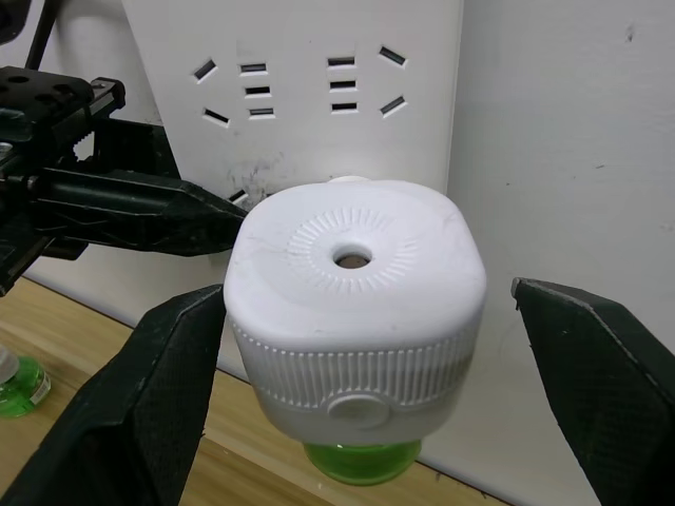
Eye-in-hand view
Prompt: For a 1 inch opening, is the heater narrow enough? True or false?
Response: False.

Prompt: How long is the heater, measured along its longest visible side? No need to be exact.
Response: The length of the heater is about 3 inches.

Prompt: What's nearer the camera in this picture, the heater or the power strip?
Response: In the depth comparison of the heater and the power strip, the closer one is the heater.

